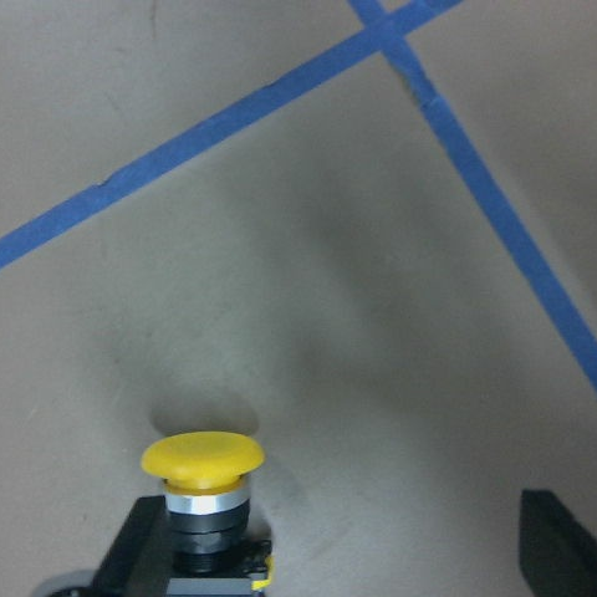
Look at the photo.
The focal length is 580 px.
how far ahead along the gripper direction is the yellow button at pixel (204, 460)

About 1.1 cm.

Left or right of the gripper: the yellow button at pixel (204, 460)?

Left.

